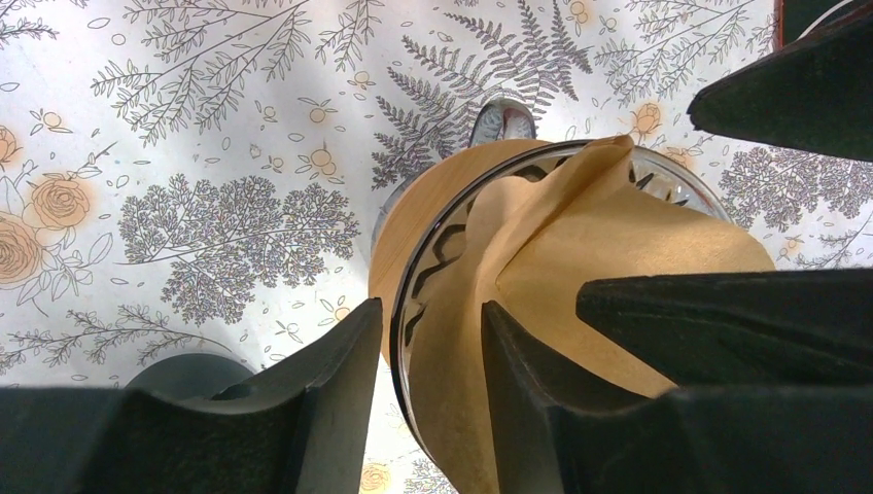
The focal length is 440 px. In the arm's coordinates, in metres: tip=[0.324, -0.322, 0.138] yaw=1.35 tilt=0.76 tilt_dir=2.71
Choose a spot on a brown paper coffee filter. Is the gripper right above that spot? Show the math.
Brown paper coffee filter: at (568, 231)
Where the gripper would land: (393, 253)
Offset right in the image ≈ 0.032 m
Offset up in the image ≈ 0.029 m
Image right, in the arm's axes = (cos(yaw), sin(yaw)) = (cos(1.35), sin(1.35)) = (0.219, 0.976)
Image up, in the arm's axes = (-sin(yaw), cos(yaw)) = (-0.976, 0.219)
Move = offset right × image right + offset up × image up = 0.032 × (0.219, 0.976) + 0.029 × (-0.976, 0.219) = (-0.021, 0.038) m
Goal = tip + move = (0.324, -0.322) + (-0.021, 0.038) = (0.303, -0.284) m
Length of the move = √((-0.021)² + 0.038²) = 0.043 m
Lined up (within 0.02 m)? 0.043 ≥ 0.02, so no
